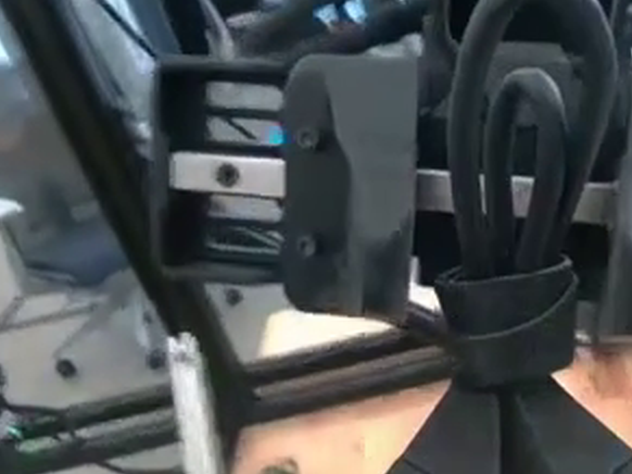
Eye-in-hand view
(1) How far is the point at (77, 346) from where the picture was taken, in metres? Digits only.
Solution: 2.843
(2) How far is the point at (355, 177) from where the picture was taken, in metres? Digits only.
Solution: 0.140
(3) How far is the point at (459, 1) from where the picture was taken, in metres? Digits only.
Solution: 0.174
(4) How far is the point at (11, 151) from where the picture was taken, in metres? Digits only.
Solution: 2.652
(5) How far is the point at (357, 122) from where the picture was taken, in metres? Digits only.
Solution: 0.141
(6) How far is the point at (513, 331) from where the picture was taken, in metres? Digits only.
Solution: 0.096
